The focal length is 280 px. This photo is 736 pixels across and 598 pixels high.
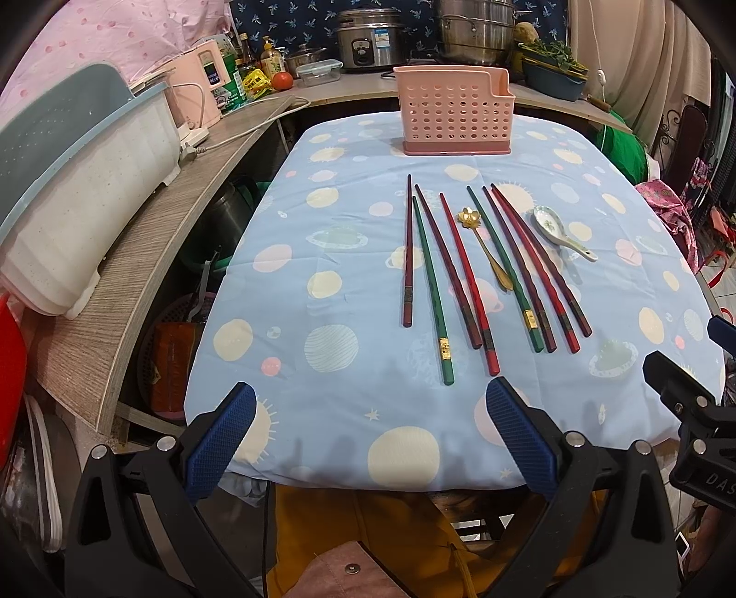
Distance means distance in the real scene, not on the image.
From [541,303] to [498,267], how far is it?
5.7cm

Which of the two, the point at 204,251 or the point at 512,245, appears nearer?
the point at 512,245

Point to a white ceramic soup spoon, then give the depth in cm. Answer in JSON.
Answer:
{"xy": [558, 230], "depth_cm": 28.0}

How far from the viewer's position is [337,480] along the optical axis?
0.18 m

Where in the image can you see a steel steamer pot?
(476, 32)

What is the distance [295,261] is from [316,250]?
0.03m

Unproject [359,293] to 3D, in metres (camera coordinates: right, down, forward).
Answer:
(-0.009, -0.004, 0.270)

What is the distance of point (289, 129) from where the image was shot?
737 millimetres

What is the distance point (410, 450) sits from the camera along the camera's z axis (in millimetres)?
184

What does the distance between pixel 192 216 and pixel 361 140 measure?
336 mm

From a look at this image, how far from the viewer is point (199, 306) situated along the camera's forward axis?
20.08 inches

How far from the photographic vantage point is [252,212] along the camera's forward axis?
0.67m

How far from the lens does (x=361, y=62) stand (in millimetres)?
706

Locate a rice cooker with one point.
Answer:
[370, 42]

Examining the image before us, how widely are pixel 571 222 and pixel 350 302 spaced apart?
0.974 feet

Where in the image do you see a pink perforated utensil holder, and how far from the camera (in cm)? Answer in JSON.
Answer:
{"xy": [456, 111], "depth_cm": 34.1}

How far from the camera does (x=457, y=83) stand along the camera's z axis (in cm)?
30.3

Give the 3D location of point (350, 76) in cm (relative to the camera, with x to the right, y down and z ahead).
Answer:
(-6.5, -77.0, 75.6)

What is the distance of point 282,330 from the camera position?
25.8 centimetres

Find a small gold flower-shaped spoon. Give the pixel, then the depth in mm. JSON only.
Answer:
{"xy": [483, 244], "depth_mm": 286}

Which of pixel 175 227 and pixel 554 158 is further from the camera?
pixel 554 158

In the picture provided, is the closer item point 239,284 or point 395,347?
point 395,347

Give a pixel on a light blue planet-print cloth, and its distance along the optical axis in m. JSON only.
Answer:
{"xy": [322, 258], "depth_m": 0.304}
